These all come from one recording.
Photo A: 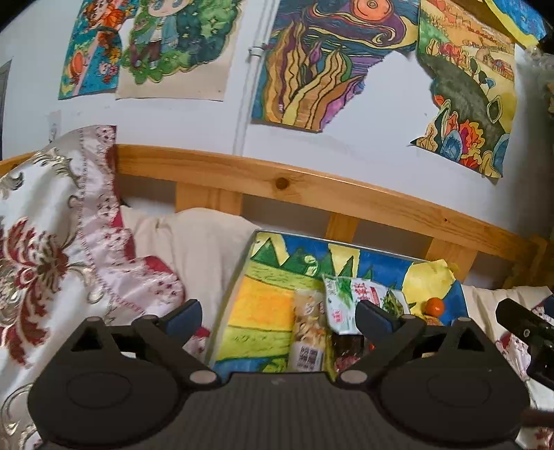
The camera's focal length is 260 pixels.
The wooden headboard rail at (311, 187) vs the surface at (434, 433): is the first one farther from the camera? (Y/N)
Y.
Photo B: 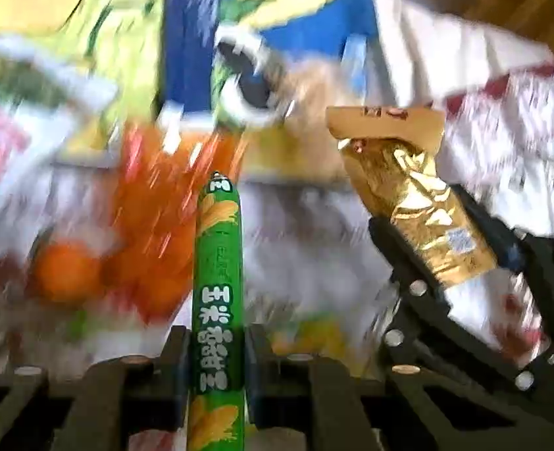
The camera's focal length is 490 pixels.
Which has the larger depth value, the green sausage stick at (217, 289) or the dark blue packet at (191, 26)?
dark blue packet
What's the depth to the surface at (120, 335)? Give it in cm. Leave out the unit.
23.1
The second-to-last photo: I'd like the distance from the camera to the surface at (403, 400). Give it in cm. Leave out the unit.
4.6
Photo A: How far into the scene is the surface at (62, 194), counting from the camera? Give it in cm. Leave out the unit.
24.0
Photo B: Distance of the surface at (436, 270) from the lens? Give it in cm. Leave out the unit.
22.5
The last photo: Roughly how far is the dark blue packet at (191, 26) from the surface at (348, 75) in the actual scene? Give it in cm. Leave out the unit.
12.1
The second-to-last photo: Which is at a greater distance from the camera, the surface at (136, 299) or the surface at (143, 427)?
surface at (136, 299)
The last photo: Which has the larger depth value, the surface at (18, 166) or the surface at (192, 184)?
surface at (192, 184)
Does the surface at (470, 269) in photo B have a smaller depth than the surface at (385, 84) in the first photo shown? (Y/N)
Y.
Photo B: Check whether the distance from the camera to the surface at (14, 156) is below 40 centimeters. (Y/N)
Y.
